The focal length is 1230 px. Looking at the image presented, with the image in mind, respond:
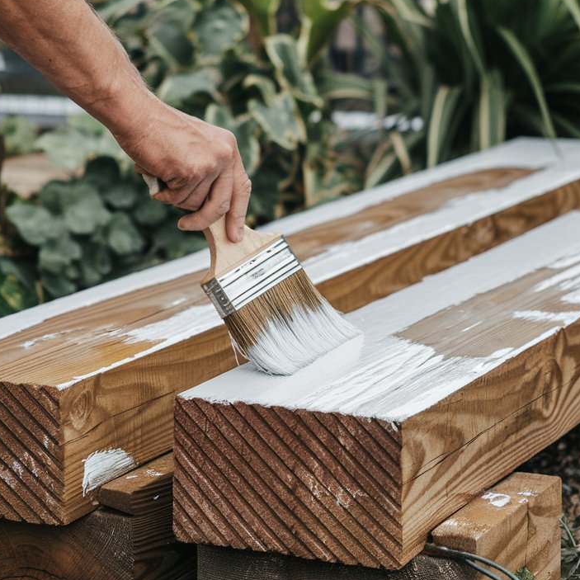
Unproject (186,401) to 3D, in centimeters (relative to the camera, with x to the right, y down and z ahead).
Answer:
(-16, 17, 185)

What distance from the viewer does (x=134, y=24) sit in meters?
4.18

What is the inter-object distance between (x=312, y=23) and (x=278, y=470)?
2.98 meters

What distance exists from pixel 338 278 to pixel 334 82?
2.12 metres

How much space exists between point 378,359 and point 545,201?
165 cm

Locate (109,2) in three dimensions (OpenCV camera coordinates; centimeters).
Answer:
(-63, -100, 424)

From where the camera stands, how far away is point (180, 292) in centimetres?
253

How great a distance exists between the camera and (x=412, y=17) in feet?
15.1

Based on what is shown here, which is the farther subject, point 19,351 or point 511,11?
point 511,11

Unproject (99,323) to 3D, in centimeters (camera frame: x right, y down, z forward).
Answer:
(-36, 6, 231)

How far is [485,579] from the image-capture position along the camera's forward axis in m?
1.80

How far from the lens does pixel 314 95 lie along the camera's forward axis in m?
4.15

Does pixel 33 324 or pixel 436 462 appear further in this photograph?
pixel 33 324

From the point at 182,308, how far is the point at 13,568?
0.61 meters

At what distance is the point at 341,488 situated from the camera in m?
1.76

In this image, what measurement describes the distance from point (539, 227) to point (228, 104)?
1.41m

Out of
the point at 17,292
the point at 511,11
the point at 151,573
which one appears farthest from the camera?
the point at 511,11

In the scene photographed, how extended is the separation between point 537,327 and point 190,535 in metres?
0.74

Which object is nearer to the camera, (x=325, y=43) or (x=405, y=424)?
(x=405, y=424)

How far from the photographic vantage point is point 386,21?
15.3ft

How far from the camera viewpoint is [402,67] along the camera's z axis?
4.94 m

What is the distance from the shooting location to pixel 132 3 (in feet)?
13.4

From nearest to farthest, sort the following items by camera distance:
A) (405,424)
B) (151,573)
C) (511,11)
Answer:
(405,424) < (151,573) < (511,11)
